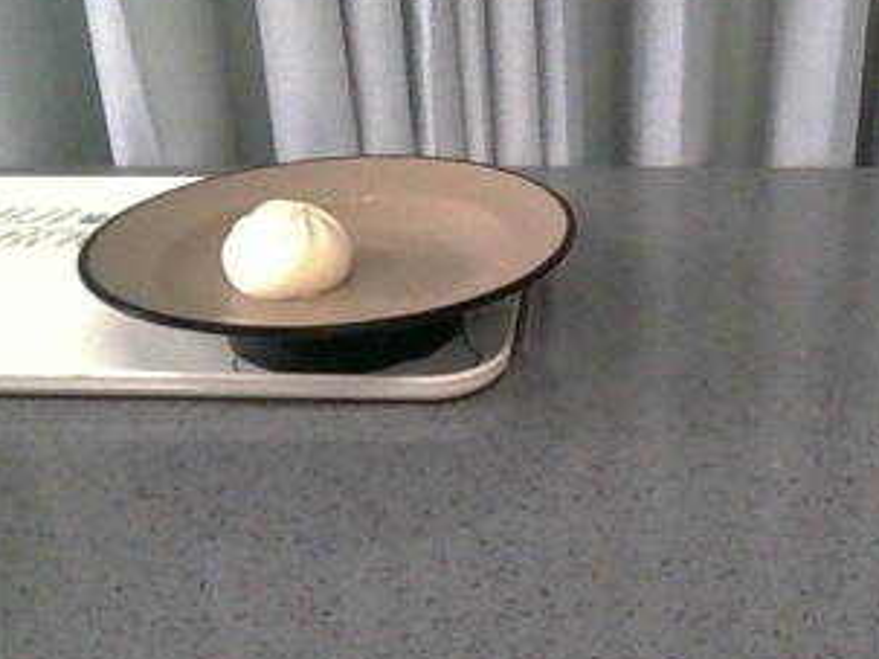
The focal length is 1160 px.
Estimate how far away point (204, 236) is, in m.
0.569
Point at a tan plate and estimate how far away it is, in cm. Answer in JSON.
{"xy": [448, 233], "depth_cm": 59.6}
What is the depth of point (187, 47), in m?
0.765
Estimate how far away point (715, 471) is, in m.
0.452
